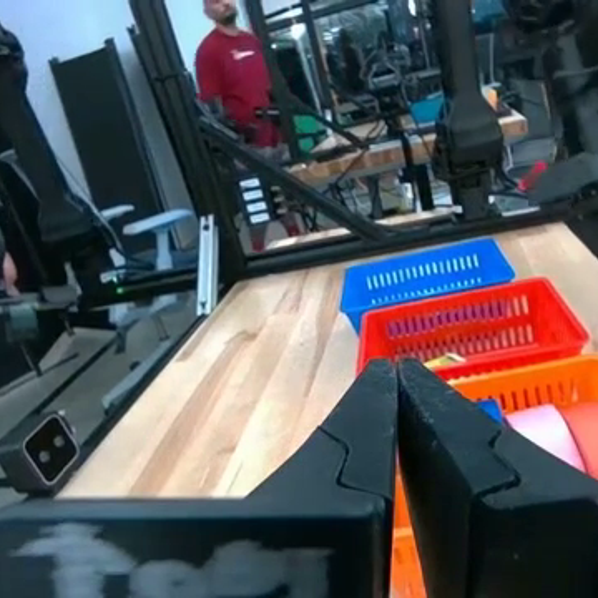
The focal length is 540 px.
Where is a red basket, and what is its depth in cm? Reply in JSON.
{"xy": [509, 326], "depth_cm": 43.5}
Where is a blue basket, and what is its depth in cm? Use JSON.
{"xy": [460, 266], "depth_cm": 52.1}
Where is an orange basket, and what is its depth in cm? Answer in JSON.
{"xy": [563, 382], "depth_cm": 32.1}
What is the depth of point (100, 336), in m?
3.471
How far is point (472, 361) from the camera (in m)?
0.343
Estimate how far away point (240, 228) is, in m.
0.819
